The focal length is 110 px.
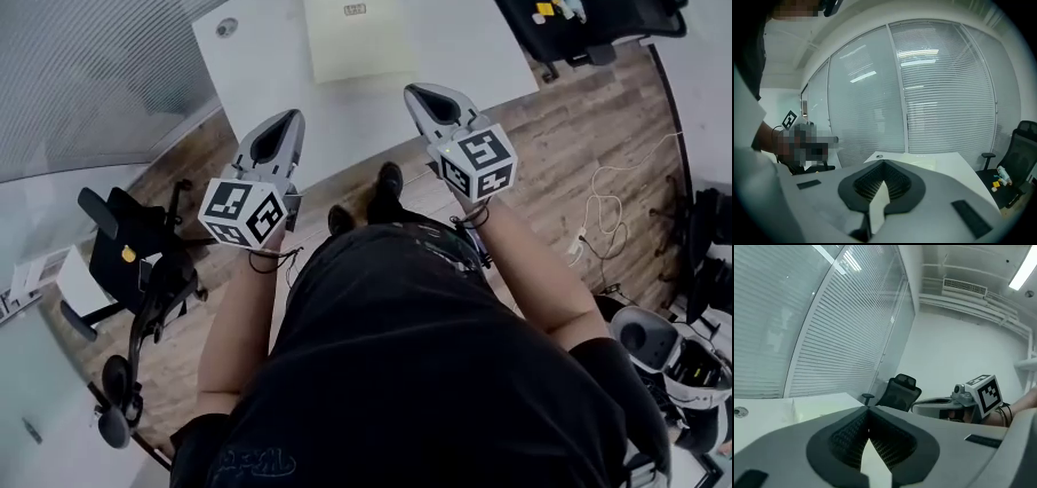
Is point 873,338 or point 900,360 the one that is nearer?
point 873,338

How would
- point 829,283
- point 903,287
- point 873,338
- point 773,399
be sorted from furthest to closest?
point 903,287 → point 873,338 → point 829,283 → point 773,399

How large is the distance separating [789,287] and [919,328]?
2492 millimetres

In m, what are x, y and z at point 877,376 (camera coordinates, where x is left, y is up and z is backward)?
(0.108, -0.132, -1.515)

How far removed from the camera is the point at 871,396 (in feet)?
4.50

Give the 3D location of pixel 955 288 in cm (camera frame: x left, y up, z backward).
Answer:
(-139.0, 139.6, -163.4)

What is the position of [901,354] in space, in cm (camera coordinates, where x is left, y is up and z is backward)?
(-34.3, 24.5, -234.2)

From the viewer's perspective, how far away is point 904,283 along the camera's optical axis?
1312 mm

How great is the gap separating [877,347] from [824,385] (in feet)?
2.41

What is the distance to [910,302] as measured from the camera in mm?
1758

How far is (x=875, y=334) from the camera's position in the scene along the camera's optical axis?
1.10 meters

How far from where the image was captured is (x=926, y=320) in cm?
239.2

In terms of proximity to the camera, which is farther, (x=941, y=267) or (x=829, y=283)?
(x=941, y=267)

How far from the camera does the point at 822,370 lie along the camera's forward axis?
633 millimetres

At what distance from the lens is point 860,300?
717 millimetres

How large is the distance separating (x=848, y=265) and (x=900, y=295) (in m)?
1.02

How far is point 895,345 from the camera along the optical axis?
1.73 meters

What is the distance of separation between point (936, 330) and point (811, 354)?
8.208 feet

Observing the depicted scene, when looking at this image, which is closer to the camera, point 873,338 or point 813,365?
point 813,365

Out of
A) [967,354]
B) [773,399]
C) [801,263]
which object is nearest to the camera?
[801,263]

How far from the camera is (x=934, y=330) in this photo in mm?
2334

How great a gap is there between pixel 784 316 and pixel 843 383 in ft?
2.25

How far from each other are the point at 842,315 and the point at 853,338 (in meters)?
0.22
